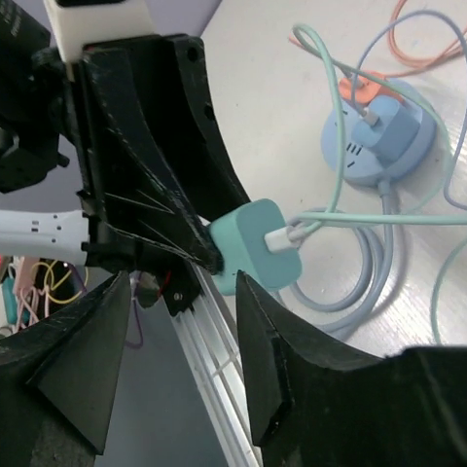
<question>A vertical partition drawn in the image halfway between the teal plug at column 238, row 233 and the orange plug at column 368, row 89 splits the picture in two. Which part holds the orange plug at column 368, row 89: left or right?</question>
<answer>Right</answer>
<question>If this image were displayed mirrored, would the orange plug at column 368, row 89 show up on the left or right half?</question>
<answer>Left</answer>
